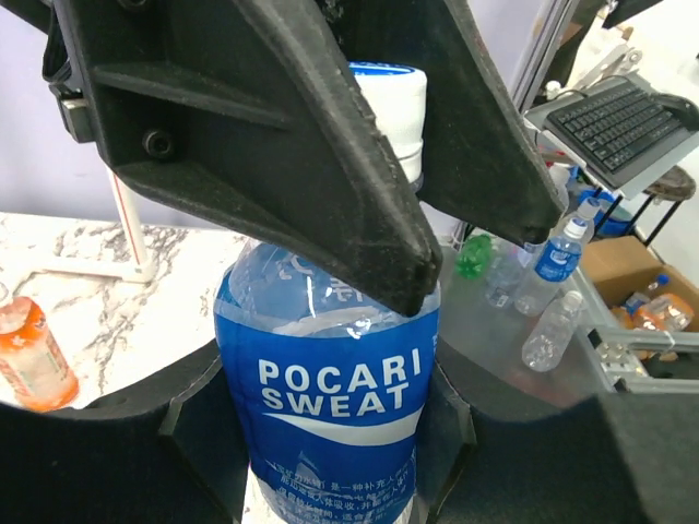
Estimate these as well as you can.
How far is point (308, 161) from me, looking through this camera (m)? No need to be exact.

0.07

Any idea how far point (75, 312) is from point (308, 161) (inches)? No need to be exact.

30

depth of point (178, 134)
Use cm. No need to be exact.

9

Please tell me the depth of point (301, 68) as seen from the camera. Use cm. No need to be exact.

6

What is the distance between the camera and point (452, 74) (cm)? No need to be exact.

8

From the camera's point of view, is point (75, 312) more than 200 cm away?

no

